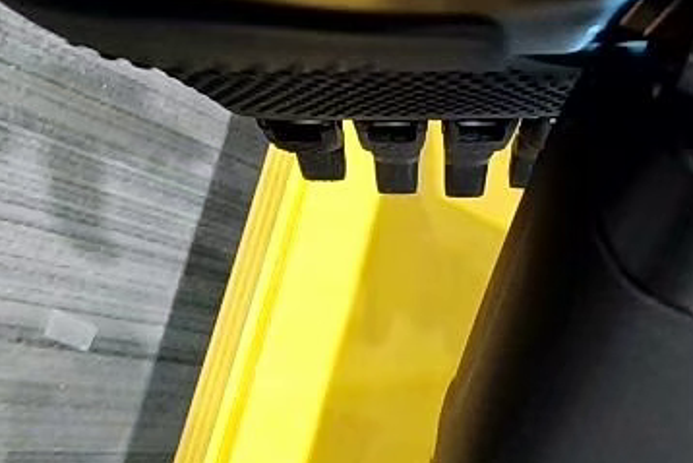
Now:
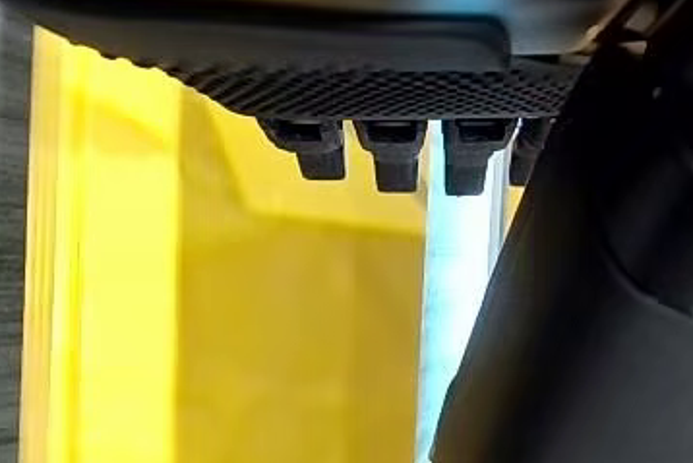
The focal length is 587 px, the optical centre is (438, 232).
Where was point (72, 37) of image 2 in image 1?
on the gripper
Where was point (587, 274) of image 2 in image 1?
on the gripper
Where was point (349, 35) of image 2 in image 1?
on the gripper
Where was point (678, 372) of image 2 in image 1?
on the gripper
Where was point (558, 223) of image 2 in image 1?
on the gripper
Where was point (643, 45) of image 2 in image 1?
on the gripper
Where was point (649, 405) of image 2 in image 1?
on the gripper
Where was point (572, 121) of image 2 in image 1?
on the gripper
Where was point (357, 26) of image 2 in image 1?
on the gripper
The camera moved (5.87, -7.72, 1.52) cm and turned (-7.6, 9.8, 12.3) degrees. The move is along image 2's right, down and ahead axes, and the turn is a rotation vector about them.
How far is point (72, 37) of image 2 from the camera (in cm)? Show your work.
Same point in image 1: it moves with the camera, so can't triangulate
Estimated depth ≈ 6.7 cm
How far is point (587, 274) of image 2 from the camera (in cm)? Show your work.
Same point in image 1: it moves with the camera, so can't triangulate
Estimated depth ≈ 6.5 cm
